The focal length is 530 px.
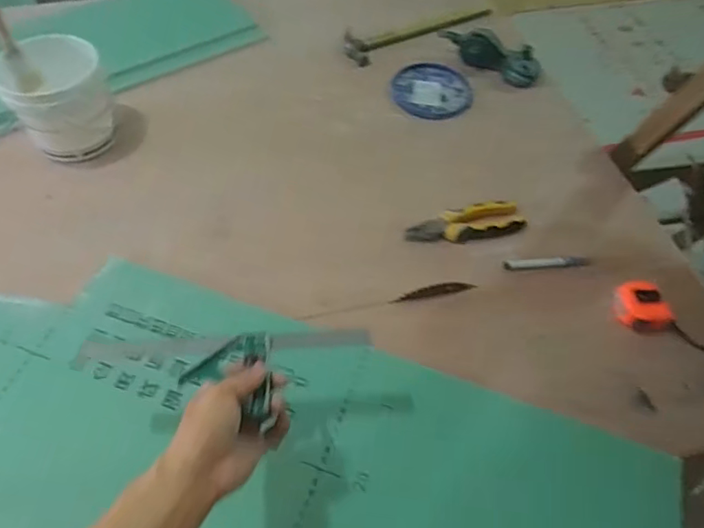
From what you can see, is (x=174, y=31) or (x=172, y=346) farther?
(x=174, y=31)

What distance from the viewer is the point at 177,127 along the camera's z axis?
3.047 ft

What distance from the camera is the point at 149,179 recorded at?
88.2cm

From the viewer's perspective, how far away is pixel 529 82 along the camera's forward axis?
1034 mm

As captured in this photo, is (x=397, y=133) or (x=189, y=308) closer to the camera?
(x=189, y=308)

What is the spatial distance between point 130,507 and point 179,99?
758 millimetres

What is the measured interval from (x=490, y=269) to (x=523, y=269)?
4.7cm

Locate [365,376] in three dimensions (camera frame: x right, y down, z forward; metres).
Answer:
(0.017, 0.144, 0.685)

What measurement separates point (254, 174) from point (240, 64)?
28.3 centimetres

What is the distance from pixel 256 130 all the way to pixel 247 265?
25.6cm

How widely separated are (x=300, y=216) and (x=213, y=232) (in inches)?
5.58

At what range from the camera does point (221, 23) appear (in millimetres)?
1125

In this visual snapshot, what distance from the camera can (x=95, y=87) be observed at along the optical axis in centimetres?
83.0

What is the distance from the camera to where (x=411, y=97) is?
101.4cm

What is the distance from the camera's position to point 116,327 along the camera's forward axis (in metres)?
0.71

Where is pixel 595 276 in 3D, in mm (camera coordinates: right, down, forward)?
(351, 18, 773)

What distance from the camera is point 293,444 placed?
2.062 feet

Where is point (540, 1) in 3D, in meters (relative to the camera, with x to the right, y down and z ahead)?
(0.820, -1.148, 2.336)

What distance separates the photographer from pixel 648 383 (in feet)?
2.30

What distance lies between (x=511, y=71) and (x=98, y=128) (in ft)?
2.49

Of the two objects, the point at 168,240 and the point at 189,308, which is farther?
the point at 168,240

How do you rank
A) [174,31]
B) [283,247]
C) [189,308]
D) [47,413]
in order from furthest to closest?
1. [174,31]
2. [283,247]
3. [189,308]
4. [47,413]

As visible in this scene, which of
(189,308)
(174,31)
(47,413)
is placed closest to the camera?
(47,413)
